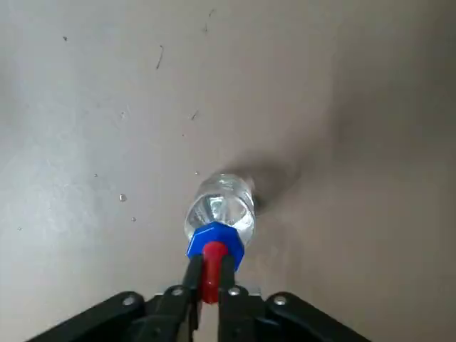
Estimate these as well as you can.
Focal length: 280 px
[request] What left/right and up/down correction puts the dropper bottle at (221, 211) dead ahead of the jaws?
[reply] right: 3 mm and up: 19 mm
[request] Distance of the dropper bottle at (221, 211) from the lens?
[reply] around 208 mm
